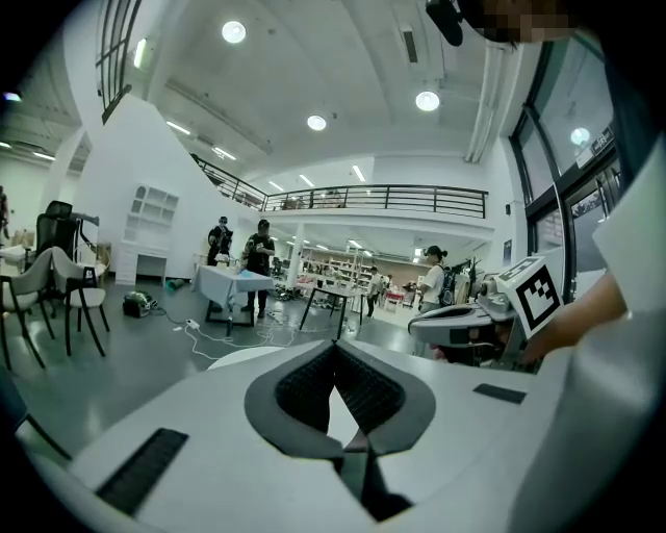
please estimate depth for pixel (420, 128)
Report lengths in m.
3.69
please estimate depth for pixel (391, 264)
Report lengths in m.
7.72
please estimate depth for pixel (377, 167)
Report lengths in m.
4.71
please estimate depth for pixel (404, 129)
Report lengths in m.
3.94
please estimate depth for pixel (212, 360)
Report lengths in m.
1.16
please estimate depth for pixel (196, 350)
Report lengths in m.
1.19
